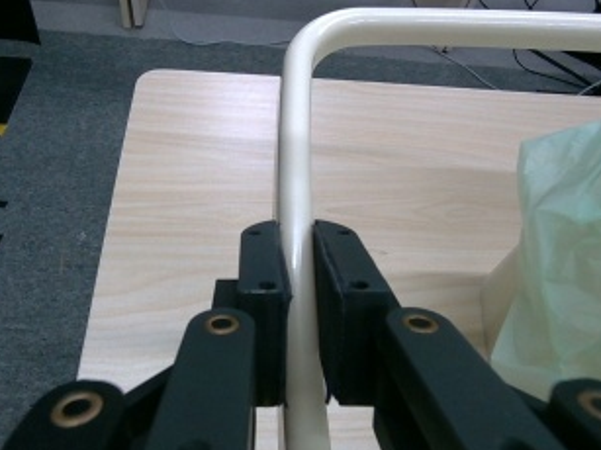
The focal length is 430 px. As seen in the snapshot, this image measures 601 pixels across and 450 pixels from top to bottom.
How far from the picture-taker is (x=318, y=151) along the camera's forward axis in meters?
0.374

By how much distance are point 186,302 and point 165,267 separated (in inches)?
1.21

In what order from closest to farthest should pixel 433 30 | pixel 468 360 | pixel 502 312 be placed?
pixel 468 360
pixel 433 30
pixel 502 312

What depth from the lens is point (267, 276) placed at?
81 mm

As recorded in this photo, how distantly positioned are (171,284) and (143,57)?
1.351 m

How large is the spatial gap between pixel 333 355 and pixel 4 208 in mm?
1158

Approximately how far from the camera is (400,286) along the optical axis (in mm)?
308

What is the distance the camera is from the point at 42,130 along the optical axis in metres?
1.135

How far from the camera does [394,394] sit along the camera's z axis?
0.234 ft

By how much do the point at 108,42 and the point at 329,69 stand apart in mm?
780

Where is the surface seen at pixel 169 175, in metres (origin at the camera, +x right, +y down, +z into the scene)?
(-0.104, -0.040, 0.329)

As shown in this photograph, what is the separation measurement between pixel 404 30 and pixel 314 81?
0.276 metres

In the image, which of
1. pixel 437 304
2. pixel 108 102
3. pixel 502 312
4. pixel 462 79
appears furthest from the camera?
pixel 462 79

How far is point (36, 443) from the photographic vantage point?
4.7 centimetres

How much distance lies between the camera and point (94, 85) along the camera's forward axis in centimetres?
127.8

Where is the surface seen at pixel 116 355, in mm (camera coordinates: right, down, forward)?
(-110, 78, 244)

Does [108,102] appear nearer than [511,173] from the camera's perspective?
No

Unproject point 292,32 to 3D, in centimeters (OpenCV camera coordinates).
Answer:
(-3.2, -74.3, 163.5)

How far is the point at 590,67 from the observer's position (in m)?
1.795

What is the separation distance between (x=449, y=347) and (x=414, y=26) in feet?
0.455

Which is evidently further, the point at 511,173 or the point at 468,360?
the point at 511,173

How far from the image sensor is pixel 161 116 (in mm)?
366

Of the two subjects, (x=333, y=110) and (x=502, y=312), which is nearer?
(x=502, y=312)
